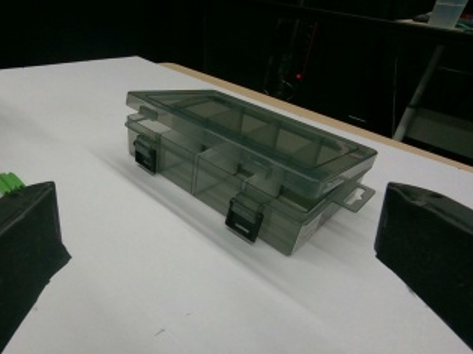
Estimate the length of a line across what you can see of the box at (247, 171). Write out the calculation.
Real size ≈ 21.1 cm
Endpoints: (125, 125), (353, 211)
Size in pixels = sqrt((353 - 125)^2 + (211 - 125)^2) = 244 px
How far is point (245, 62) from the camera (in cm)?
178.7
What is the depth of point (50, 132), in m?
0.368
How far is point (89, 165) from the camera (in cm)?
31.5
